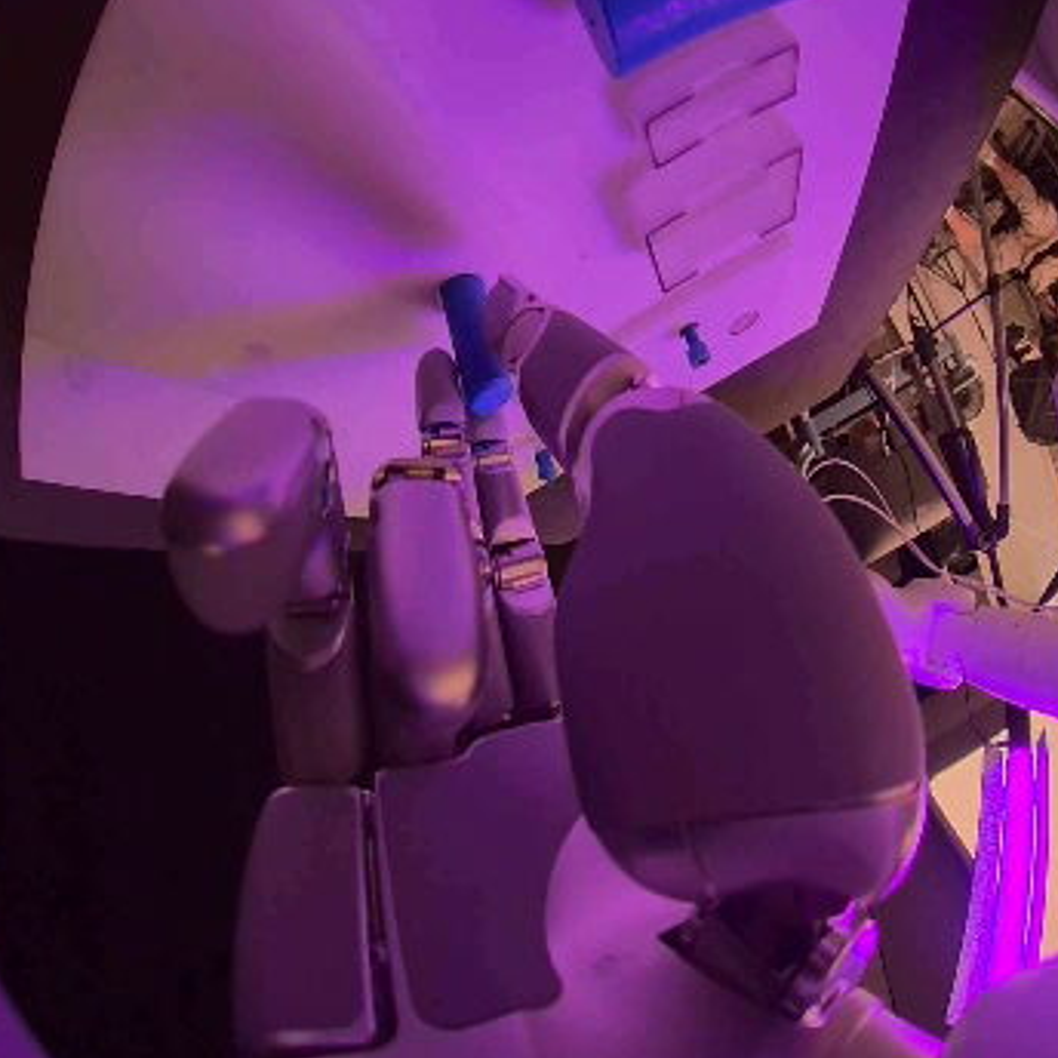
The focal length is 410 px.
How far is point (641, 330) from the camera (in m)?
0.228
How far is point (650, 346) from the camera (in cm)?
24.3
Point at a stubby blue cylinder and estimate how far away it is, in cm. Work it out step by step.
Pixel: (487, 382)
Opposite edges: (460, 274), (493, 411)
Size in pixels = sqrt((493 - 460)^2 + (411 - 274)^2) = 141 px
Real size: about 4.3 cm
Depth = focal length * real size / size in pixels = 410 * 4.3 / 141 = 12.5 cm
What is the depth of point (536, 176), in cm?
12.2
